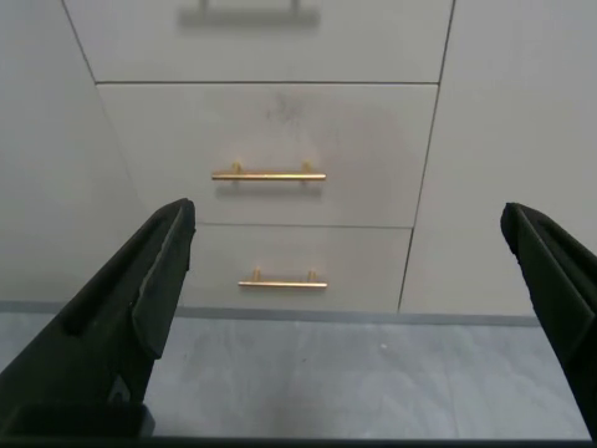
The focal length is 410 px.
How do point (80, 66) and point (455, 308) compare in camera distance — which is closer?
point (80, 66)

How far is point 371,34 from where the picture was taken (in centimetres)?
42.0

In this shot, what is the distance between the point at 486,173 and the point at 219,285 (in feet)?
1.574

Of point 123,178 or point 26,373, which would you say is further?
point 123,178

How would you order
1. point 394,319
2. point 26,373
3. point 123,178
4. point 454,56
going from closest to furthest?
point 26,373, point 454,56, point 123,178, point 394,319

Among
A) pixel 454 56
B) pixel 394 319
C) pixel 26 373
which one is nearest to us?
pixel 26 373

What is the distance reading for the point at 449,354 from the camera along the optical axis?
2.502 feet

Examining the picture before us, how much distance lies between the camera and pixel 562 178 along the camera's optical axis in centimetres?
52.2

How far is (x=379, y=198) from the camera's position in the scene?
573 millimetres

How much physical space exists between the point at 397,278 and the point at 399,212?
147mm

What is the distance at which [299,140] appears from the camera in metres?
0.519

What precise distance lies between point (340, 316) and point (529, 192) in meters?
0.444

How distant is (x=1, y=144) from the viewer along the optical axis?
0.567 m

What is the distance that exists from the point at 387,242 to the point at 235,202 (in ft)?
0.784

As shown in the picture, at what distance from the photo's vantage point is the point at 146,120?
52.0 centimetres

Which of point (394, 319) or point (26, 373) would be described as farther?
point (394, 319)

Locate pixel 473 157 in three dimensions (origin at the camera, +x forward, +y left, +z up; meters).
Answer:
(0.513, -0.226, 0.086)

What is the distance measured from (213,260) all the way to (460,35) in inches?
19.37

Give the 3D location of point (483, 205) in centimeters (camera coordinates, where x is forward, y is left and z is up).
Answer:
(56.6, -26.4, 2.6)

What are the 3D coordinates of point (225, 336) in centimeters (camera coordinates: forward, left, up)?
(83.7, 14.6, -22.9)

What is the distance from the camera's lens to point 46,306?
3.019ft

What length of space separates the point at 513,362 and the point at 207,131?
67.7 cm

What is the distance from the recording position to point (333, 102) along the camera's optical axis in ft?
1.571
